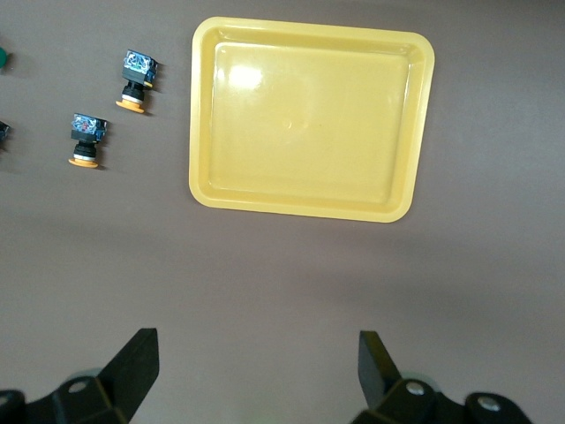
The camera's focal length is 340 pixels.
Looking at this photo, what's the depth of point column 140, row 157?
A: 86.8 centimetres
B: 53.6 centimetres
B
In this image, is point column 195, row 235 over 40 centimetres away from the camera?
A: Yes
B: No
A
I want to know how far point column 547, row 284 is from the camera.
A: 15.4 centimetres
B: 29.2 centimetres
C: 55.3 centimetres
C
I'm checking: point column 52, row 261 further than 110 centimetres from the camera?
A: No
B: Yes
A
